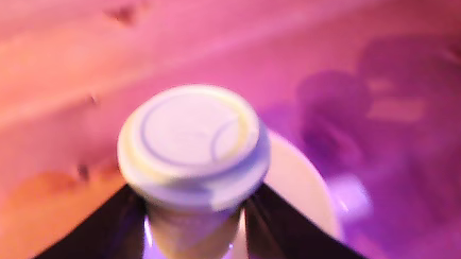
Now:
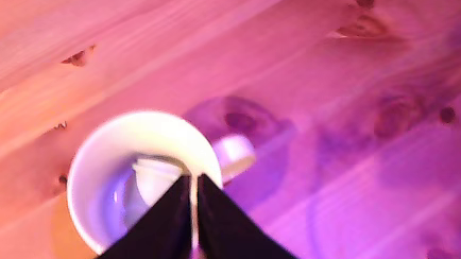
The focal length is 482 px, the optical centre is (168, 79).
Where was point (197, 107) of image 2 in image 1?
[270, 111]
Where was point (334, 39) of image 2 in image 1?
[445, 61]
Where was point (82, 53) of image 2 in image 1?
[131, 8]
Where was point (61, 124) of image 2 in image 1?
[91, 97]
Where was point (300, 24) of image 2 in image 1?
[408, 33]
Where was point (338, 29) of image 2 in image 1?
[451, 49]
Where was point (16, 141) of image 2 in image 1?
[28, 107]
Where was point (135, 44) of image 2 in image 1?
[202, 11]
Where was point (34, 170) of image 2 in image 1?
[47, 151]
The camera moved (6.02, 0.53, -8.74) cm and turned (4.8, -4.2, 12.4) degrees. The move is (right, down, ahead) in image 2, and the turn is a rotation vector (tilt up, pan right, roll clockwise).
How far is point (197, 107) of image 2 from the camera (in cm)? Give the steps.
Same point in image 1: (270, 111)
Lens distortion: small
Corrected for the turn = (270, 111) rotated by (-4.8, 4.2, -12.4) degrees = (317, 125)
Parallax in x = 317 - 197 = 120 px
Pixels from centre = 317 - 168 = 149 px
Depth = (focal length · move right - pixels from centre · move ahead) / parallax = (482 · 6.02 - 149 · (-8.74)) / 120 = (2901.64 - (-1302.26)) / 120 = 4203.9 / 120 = 35.0 cm
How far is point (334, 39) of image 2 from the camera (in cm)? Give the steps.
Same point in image 1: (445, 61)
Lens distortion: small
Corrected for the turn = (445, 61) rotated by (-4.8, 4.2, -12.4) degrees = (486, 36)
Parallax in x = 486 - 334 = 152 px
Pixels from centre = 486 - 168 = 318 px
Depth = (focal length · move right - pixels from centre · move ahead) / parallax = (482 · 6.02 - 318 · (-8.74)) / 152 = (2901.64 - (-2779.32)) / 152 = 5680.96 / 152 = 37.4 cm
